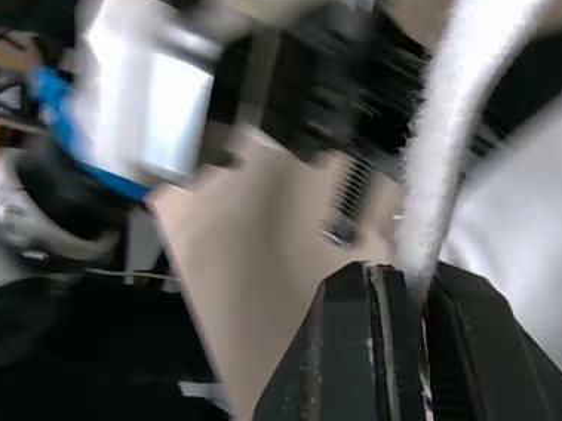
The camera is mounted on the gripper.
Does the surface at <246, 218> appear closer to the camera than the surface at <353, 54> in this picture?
No
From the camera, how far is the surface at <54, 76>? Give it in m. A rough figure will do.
Around 0.28 meters
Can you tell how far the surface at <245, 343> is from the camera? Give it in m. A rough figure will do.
Around 0.28 meters
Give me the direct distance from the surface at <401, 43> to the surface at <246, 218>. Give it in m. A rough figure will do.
Around 0.14 meters
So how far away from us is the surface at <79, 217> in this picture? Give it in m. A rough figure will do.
Around 0.28 meters
